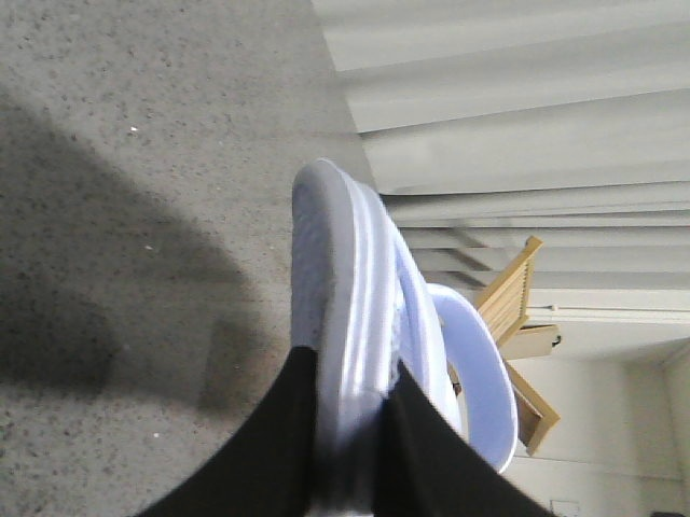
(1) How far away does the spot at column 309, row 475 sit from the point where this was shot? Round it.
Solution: 3 in.
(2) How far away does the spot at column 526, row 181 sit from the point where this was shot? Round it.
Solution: 35 in.
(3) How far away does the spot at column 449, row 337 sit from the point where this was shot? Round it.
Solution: 8 in.
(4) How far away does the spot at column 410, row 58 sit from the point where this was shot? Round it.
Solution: 25 in.
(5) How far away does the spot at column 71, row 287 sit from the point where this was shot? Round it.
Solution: 9 in.
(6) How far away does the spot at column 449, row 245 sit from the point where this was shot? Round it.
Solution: 45 in.
